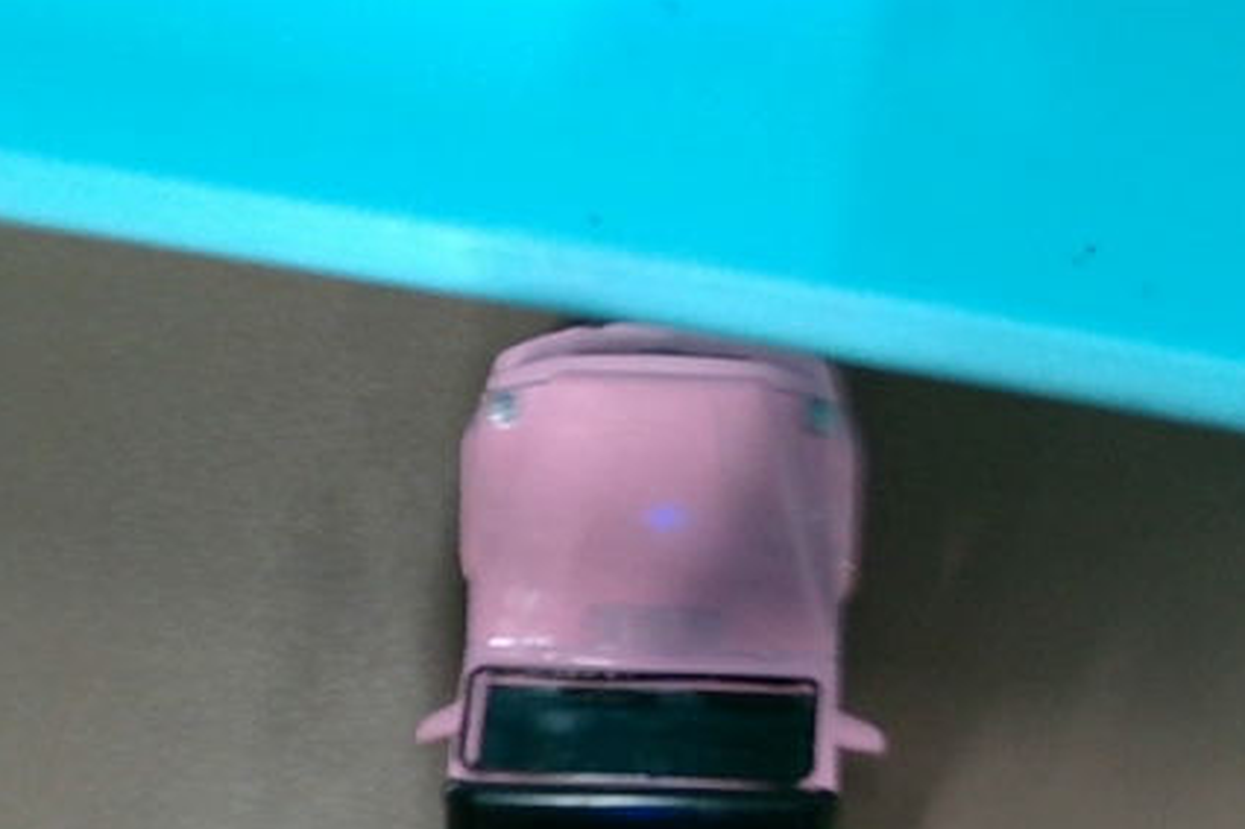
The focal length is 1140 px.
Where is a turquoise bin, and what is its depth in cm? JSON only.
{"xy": [1211, 103], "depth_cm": 16.4}
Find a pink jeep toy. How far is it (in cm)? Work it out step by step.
Pixel: (657, 478)
Opposite edges: (649, 787), (656, 330)
Size in pixels = sqrt((656 - 649)^2 + (787 - 330)^2) = 457 px
Physical size: about 5.5 cm
Distance from the camera = focal length * physical size / size in pixels = 1140 * 5.5 / 457 = 13.7 cm
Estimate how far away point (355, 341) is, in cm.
16.8
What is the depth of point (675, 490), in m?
0.136
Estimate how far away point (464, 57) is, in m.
0.163
